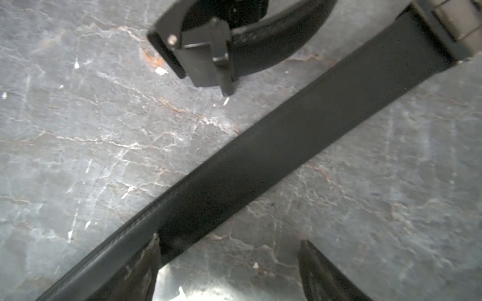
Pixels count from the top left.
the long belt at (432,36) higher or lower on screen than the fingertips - higher
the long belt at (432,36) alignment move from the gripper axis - right: 11.1 cm and up: 9.9 cm
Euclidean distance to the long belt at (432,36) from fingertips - 15.7 cm
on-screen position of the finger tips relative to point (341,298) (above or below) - above
